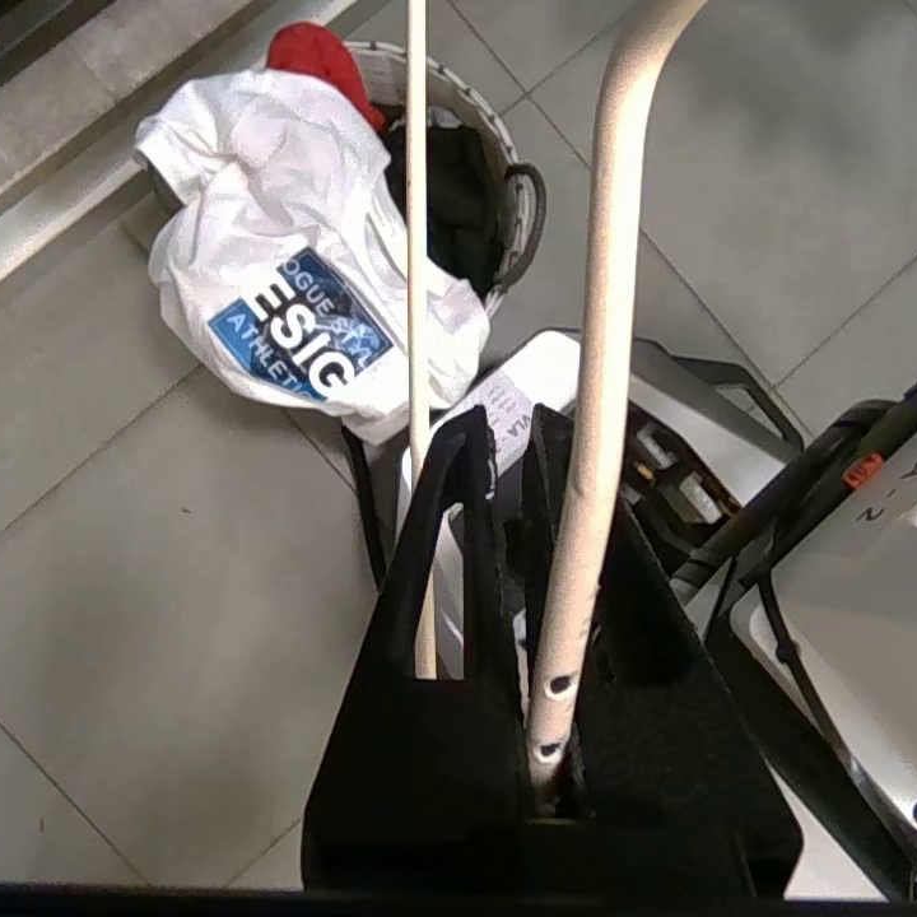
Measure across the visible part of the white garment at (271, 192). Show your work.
Actual size ≈ 34.1 cm
Edges: (259, 71), (293, 406)
Size in pixels = √((293 - 259)² + (406 - 71)²) = 337 px
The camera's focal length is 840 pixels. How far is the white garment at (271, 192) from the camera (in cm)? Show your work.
Distance = focal length · actual size / size in pixels = 840 · 34.1 / 337 = 85.0 cm
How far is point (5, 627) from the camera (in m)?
1.188
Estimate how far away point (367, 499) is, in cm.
125.3
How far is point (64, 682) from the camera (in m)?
1.202
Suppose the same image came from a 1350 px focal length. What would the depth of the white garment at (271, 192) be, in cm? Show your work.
Distance = focal length · actual size / size in pixels = 1350 · 34.1 / 337 = 136.6 cm
